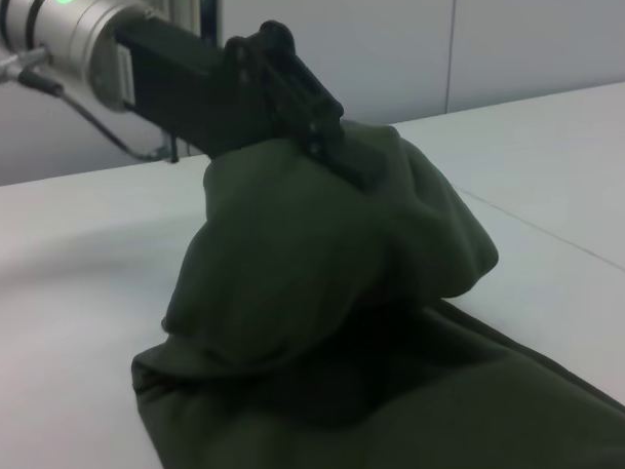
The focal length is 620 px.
Depth to pixel (409, 222), please.
[a] 32 centimeters
[b] 62 centimeters
a
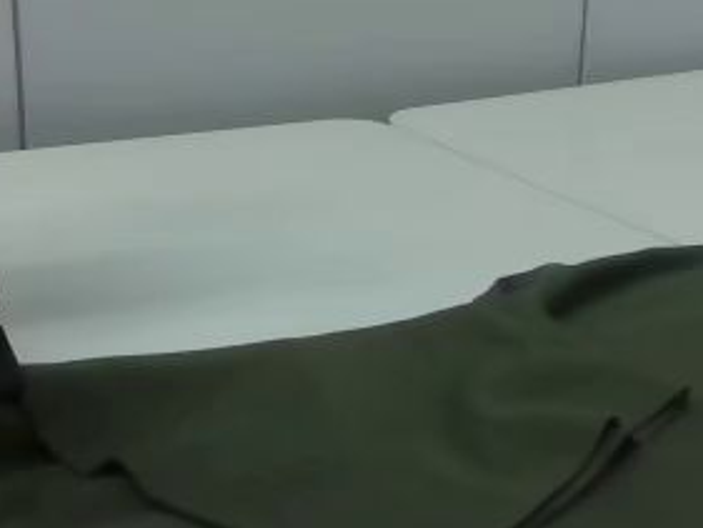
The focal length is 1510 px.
Depth to pixel (286, 414), please.
[a] 33 centimeters
[b] 51 centimeters
b
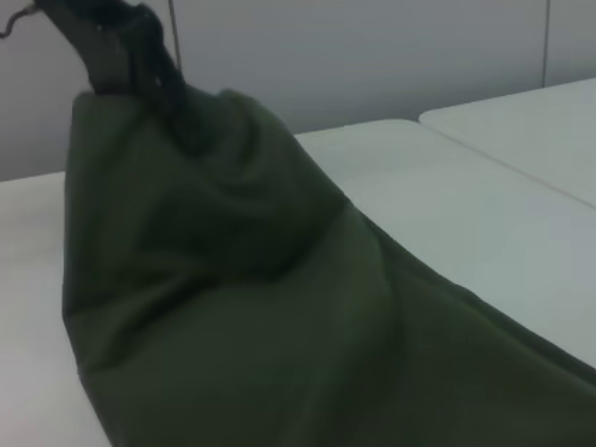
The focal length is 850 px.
Depth to the grey wall at (358, 7), please.
[a] 41 centimeters
[b] 122 centimeters
[c] 59 centimeters
[d] 85 centimeters
d
